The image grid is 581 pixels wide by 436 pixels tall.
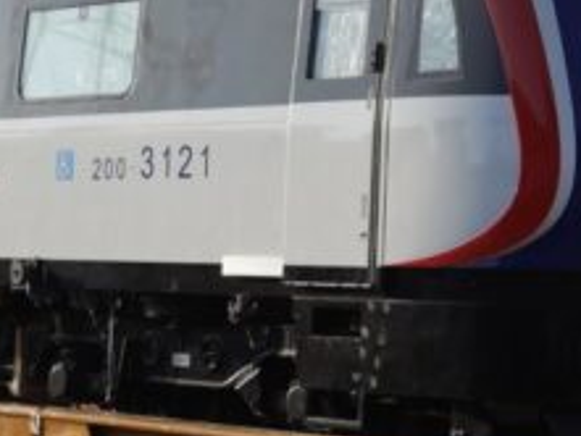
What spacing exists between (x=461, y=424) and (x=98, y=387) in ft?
8.44

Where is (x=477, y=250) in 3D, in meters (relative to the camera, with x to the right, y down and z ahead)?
(0.79, 0.14, 11.21)

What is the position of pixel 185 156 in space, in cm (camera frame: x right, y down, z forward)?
(-50, -29, 1256)

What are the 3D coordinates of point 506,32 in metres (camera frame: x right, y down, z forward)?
(0.91, -0.78, 11.14)

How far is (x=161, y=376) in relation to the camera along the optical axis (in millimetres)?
13107

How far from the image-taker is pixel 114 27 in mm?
13045

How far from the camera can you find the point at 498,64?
36.6ft

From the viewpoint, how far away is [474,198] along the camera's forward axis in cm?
1119

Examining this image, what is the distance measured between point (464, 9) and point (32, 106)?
119 inches

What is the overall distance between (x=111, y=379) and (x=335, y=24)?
2.50 m

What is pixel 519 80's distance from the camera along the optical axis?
36.4 ft

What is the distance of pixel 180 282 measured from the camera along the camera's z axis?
41.3ft

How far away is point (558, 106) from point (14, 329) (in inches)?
163

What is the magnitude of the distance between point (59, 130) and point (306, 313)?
2041mm

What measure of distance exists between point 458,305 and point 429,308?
13 cm

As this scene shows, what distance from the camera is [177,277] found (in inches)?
496

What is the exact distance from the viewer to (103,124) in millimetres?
13007

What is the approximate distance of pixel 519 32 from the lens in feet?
36.5
